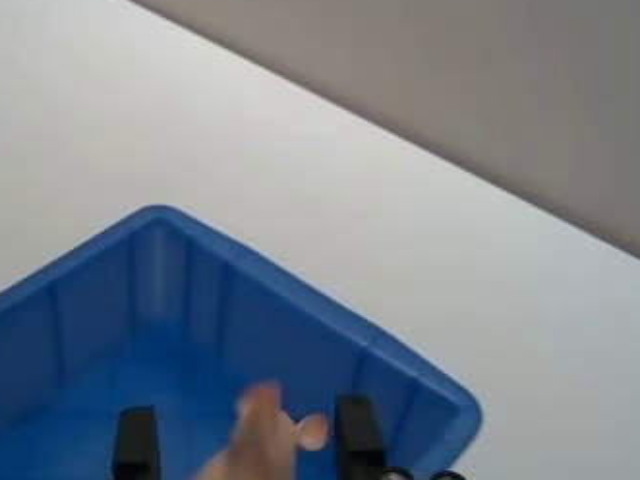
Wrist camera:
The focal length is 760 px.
Input: what's the real distance the point at [215, 223] to the box at [169, 229]
Report lengths in centimetres. A rough figure will do. Tell me briefly.
Output: 12 cm or so.
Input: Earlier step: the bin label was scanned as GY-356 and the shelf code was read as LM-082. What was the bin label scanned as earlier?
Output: GY-356
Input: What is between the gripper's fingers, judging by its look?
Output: A blurry tan or pinkish object
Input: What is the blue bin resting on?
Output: A white surface
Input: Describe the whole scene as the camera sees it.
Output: A blue plastic bin sits on a white surface, with a plain grey area beyond the surface's edge. Two black gripper fingers reach in from the bottom of the view, and a blurry tan or pinkish object is seen between them.
